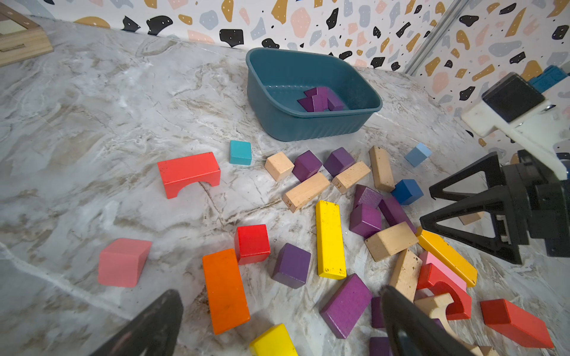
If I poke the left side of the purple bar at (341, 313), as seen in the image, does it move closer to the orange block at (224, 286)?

no

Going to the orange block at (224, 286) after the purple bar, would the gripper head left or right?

left

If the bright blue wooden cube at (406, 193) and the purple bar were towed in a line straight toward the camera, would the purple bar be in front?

yes

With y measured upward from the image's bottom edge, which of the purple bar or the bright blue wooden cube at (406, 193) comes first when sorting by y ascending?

the purple bar

